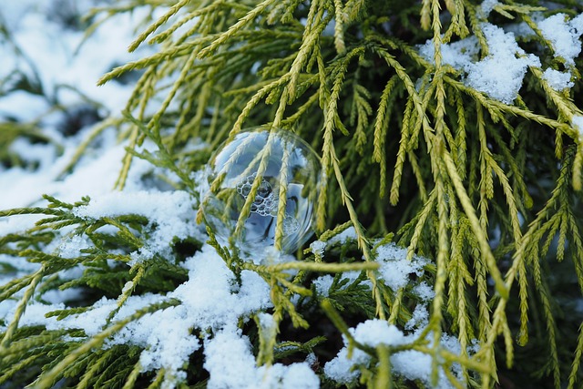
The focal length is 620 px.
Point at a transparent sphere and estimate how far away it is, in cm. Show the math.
Position in the image: (262, 190)
Opposite edges: (240, 248), (285, 131)
Apparent size = sqrt((285 - 240)^2 + (248 - 131)^2) = 125 px
True size ≈ 4.5 cm
Distance from the camera = focal length * true size / apparent size = 620 * 4.5 / 125 = 22.3 cm
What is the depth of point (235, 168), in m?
0.224
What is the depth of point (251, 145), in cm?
22.5
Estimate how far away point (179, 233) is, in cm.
25.4
